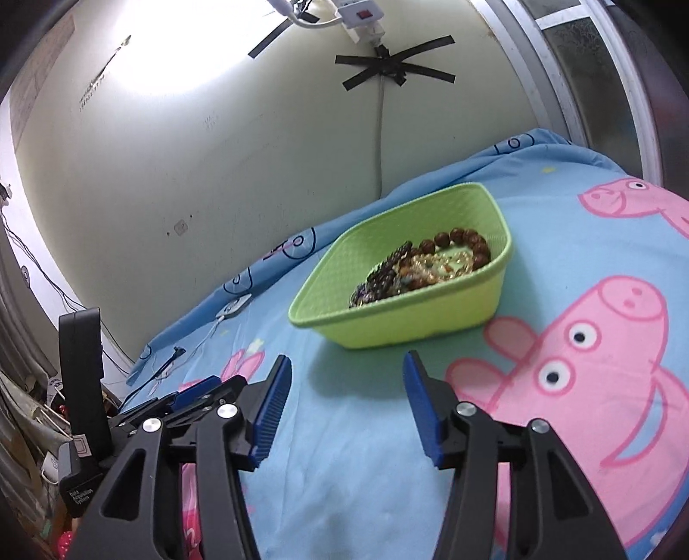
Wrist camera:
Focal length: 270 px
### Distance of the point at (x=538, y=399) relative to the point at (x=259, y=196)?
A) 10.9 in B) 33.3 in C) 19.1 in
C

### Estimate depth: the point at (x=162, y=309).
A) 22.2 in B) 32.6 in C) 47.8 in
A

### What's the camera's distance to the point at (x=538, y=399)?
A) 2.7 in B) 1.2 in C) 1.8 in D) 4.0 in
D

